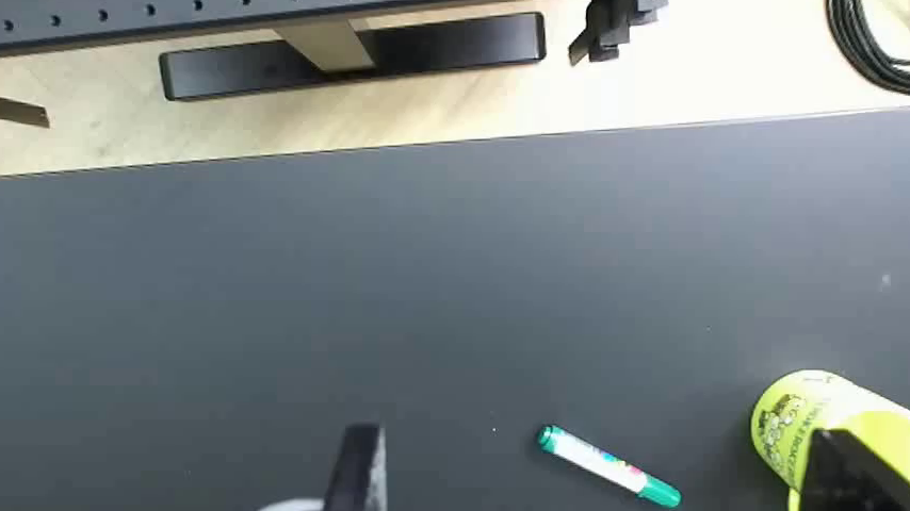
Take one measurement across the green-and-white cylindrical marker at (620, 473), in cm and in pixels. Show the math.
Actual size ≈ 12.4 cm
Edge pixels: (539, 433), (679, 503)
Apparent size = √((679 - 539)² + (503 - 433)²) = 157 px
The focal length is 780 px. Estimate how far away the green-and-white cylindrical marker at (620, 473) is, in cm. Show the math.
Distance = focal length · actual size / apparent size = 780 · 12.4 / 157 = 61.6 cm
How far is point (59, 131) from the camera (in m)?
1.331
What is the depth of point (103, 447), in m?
0.601
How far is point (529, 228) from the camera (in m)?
0.565
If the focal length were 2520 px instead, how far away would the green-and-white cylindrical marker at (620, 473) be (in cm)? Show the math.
Distance = focal length · actual size / apparent size = 2520 · 12.4 / 157 = 199.0 cm
